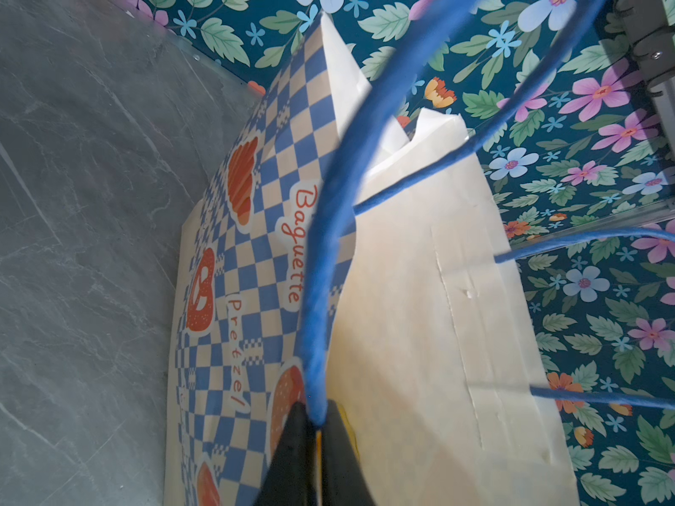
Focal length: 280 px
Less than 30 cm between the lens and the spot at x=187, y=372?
yes
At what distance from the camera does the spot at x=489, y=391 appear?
roughly 18.7 cm
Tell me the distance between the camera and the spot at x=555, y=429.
roughly 17.4 cm
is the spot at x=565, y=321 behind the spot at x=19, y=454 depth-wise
yes
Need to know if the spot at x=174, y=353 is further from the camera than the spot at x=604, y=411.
no
